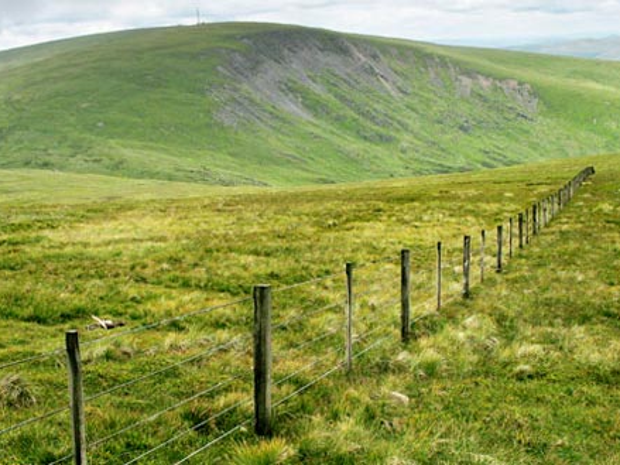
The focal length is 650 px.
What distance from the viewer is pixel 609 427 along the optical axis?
10.3 meters

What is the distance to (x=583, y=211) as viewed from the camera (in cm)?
4888

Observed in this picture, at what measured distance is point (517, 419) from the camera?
10361 mm

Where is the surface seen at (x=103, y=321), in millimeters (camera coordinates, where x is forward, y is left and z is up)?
(17315, 5574, -2408)

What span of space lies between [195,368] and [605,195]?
5679cm

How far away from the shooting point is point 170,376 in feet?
41.2

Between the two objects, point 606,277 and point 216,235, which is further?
point 216,235

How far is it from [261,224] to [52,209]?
23.8 m

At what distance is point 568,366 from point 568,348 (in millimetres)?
1268

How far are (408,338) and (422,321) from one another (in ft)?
6.34

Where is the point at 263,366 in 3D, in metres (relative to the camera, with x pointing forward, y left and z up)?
(9.15, 0.66, -1.89)

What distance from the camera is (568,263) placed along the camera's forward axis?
1049 inches

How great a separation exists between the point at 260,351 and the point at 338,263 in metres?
19.2

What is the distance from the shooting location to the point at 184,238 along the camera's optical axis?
3666 centimetres

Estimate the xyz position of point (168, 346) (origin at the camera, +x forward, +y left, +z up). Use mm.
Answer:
(14751, 3232, -2619)

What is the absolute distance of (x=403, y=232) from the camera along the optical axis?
1584 inches

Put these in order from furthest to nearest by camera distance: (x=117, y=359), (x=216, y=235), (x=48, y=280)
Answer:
(x=216, y=235) → (x=48, y=280) → (x=117, y=359)

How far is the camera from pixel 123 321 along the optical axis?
59.1 ft

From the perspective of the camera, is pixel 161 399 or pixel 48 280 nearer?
pixel 161 399

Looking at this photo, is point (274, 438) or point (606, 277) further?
point (606, 277)

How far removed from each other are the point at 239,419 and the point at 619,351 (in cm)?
881

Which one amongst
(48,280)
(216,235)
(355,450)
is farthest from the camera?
(216,235)

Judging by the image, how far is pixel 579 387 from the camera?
12078 millimetres
